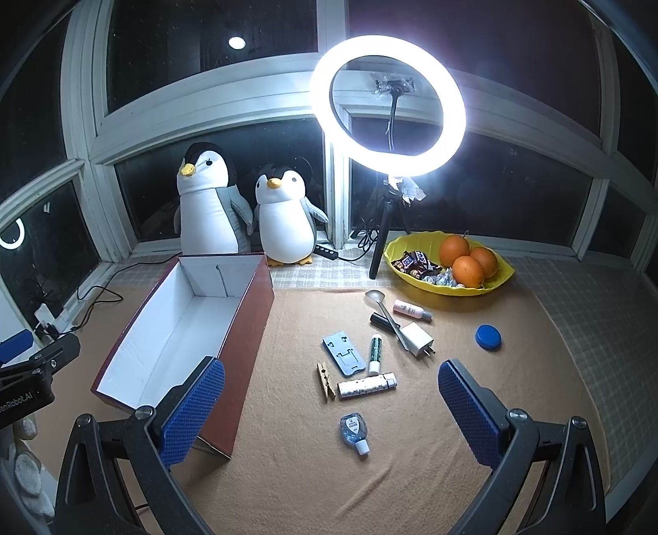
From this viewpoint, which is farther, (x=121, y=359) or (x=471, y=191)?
(x=471, y=191)

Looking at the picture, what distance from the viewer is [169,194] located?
1.901 ft

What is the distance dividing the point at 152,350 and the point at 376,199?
524 mm

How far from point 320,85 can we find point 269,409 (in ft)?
1.656

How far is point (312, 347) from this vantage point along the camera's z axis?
1.294ft

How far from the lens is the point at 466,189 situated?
0.554 m

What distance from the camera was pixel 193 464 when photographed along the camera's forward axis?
9.21 inches

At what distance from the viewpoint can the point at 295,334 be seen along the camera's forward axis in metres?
0.415

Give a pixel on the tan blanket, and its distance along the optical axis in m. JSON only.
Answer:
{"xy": [288, 473], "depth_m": 0.240}

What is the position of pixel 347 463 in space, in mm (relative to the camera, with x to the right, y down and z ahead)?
(21, 213, 251)

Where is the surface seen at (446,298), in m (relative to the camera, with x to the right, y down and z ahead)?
(0.233, 0.025, 0.471)

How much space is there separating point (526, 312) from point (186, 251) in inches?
30.59

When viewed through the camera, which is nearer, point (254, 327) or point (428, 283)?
point (254, 327)

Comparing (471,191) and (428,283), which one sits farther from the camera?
(471,191)

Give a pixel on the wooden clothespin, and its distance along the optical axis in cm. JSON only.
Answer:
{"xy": [326, 382], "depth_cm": 33.3}

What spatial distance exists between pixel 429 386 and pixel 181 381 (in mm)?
379

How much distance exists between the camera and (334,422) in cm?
29.6

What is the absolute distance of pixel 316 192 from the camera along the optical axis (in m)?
0.585

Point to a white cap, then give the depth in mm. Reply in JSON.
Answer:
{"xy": [362, 448], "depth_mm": 257}

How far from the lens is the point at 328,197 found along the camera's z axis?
21.84 inches
